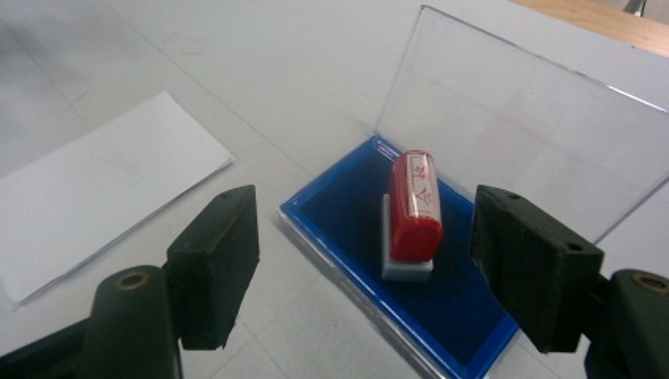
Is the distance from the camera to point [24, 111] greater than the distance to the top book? Not in the image
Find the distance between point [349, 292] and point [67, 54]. 13.9 inches
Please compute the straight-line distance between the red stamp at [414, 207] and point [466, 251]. 2.4 inches
